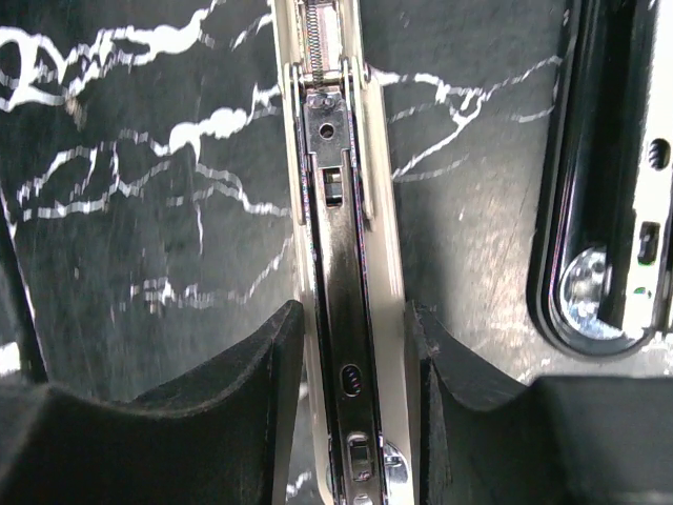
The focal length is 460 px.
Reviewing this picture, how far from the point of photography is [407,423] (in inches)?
5.71

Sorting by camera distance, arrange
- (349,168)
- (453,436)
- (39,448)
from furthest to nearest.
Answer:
(349,168), (453,436), (39,448)

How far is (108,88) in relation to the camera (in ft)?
0.55

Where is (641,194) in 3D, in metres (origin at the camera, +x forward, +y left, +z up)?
(0.111, -0.080, 0.015)

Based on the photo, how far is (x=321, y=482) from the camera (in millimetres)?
153

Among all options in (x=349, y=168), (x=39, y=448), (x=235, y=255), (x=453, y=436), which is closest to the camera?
(x=39, y=448)

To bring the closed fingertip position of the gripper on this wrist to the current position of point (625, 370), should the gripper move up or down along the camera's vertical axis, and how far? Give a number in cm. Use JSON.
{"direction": "down", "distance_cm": 2.0}

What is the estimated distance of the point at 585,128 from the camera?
134 mm

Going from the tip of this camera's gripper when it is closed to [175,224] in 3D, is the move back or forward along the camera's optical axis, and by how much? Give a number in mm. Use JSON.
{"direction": "forward", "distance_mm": 19}

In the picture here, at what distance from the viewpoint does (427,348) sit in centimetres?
9.9

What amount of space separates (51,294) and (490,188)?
0.16 metres

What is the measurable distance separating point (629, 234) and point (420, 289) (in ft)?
0.21

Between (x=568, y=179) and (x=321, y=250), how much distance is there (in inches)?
3.14

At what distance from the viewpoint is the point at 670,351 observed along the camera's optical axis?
139 mm

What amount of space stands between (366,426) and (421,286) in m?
0.05

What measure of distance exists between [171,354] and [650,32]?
0.18 metres

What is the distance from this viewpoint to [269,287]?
0.535 ft

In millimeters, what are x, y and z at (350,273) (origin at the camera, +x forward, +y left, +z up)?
(141, -5, -6)

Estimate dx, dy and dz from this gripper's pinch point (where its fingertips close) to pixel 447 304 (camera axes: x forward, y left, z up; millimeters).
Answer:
(3, -32, 1)

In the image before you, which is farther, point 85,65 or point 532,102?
point 85,65

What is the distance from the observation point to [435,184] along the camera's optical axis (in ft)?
0.49

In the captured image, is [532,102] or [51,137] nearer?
[532,102]

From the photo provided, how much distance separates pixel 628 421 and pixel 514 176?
0.13m

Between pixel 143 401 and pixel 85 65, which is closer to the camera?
pixel 143 401

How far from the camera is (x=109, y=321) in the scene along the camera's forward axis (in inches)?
6.91

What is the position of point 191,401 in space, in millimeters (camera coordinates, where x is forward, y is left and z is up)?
(72, 22, -23)

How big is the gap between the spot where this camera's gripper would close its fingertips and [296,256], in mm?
29
